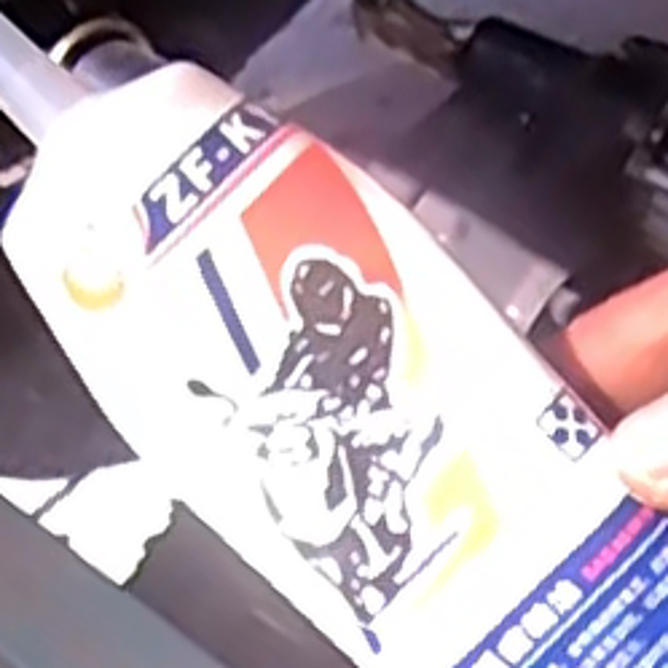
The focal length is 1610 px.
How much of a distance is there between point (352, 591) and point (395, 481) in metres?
0.018

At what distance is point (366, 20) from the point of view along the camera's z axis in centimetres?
79.9

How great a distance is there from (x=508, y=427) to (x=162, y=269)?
56 mm

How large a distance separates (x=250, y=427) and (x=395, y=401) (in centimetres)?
2.2

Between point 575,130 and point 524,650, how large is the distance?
48.2 cm

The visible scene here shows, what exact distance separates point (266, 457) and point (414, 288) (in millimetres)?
34

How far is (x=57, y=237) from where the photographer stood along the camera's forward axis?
24.6cm

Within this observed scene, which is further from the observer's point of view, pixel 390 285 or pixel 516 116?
pixel 516 116

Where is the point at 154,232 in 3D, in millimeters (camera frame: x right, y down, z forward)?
(-26, -15, 241)

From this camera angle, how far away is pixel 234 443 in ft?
0.813

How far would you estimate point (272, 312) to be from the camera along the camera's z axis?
0.797ft

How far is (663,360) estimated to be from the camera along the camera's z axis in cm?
26.0

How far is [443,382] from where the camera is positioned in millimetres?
245

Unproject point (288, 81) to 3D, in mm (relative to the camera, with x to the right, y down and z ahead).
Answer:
(-33, -187, 1244)

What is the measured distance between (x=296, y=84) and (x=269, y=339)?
1017 millimetres

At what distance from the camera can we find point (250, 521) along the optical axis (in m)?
0.247

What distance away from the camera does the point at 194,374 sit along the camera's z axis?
24.6 cm

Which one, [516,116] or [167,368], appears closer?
[167,368]

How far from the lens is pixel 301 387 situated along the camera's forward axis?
0.246 m

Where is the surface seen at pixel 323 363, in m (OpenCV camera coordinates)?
(-0.002, 0.005, 0.245)
